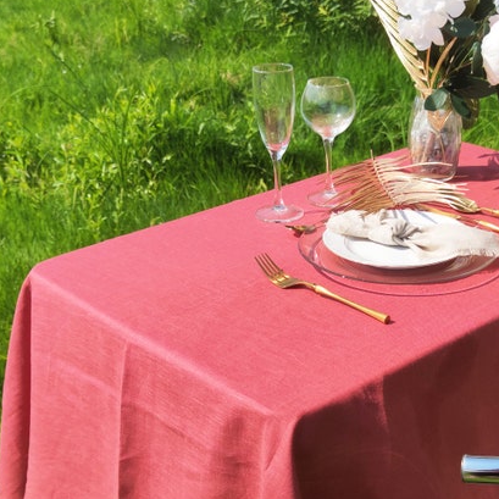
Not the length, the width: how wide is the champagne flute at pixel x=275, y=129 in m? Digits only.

0.05

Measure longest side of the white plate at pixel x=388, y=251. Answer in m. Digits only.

0.19

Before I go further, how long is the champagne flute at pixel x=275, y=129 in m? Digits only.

0.25

